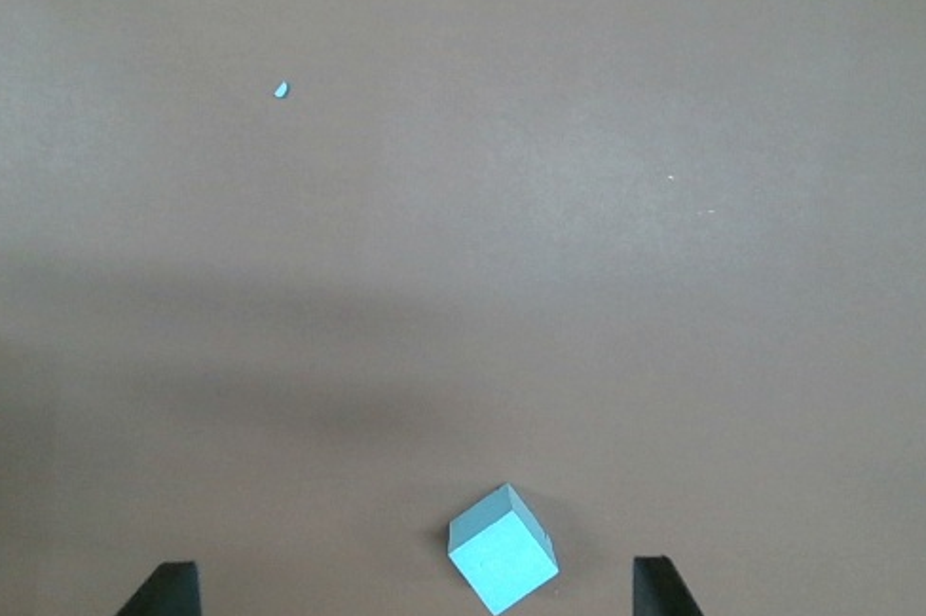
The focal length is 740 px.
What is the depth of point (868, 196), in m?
0.561
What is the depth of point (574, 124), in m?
0.559
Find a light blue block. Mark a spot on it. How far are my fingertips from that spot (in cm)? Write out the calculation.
Where the fingertips would meet: at (419, 567), depth ≈ 16.4 cm
Light blue block: at (503, 554), depth ≈ 52.8 cm
Ahead = object depth - fingertip depth = 52.8 - 16.4 = 36.4 cm
Right of the fingertips ≈ 3.7 cm
Down from the fingertips ≈ 12.3 cm
Straight-line distance = sqrt(ahead^2 + right^2 + down^2) = sqrt(36.4^2 + 3.7^2 + 12.3^2) = 38.6 cm
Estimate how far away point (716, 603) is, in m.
0.591
